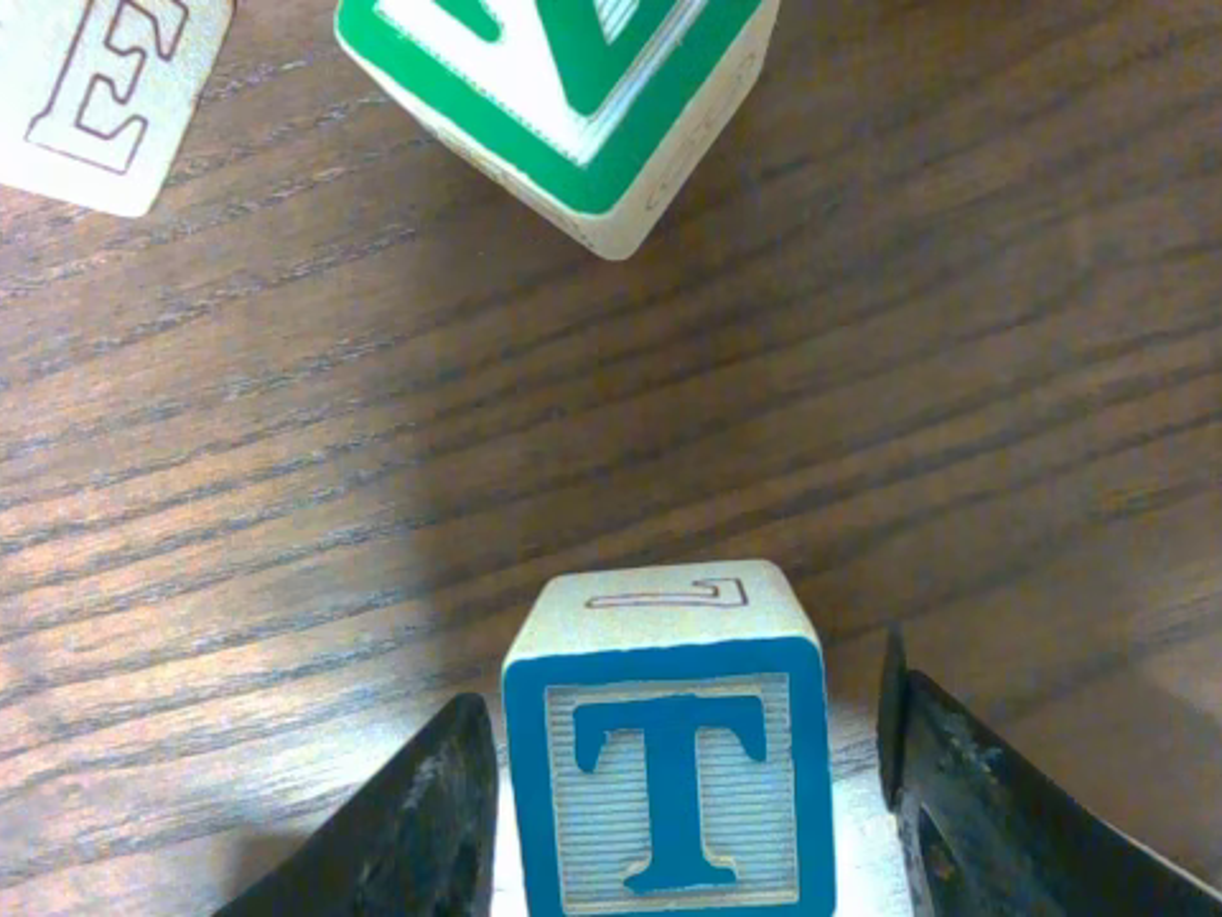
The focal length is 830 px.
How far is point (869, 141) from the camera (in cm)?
10.0
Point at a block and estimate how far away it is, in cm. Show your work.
Position in the image: (665, 686)
Edges: (511, 755), (826, 736)
Apparent size = sqrt((826 - 511)**2 + (755 - 736)**2) = 316 px
Physical size ~ 2.9 cm
Distance = focal length * physical size / apparent size = 830 * 2.9 / 316 = 7.6 cm
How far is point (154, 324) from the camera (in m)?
0.102
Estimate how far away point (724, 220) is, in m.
0.101
